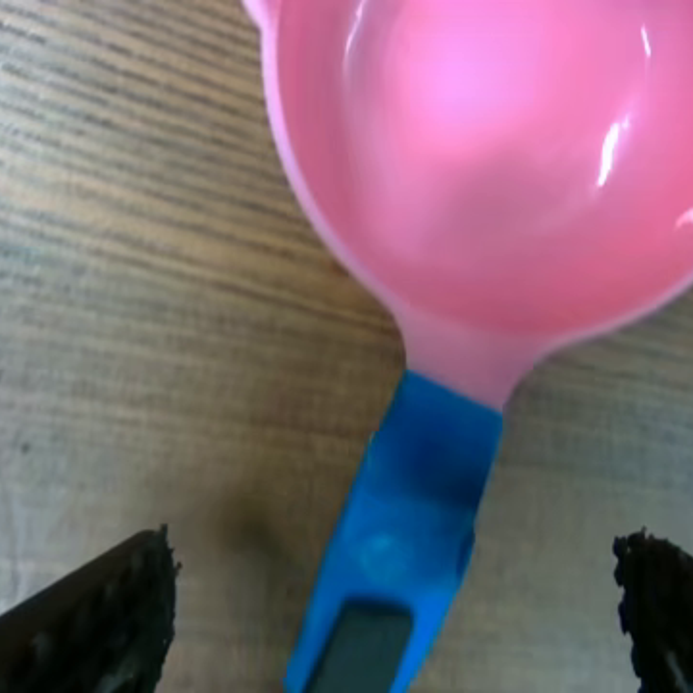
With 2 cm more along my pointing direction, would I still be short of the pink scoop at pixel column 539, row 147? yes
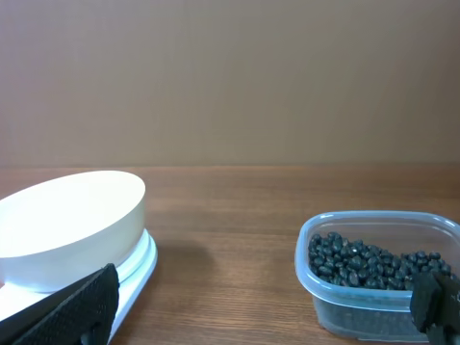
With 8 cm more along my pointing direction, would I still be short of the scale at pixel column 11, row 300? yes
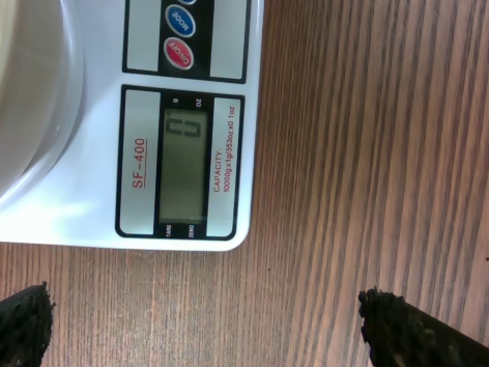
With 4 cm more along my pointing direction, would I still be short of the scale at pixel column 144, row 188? yes
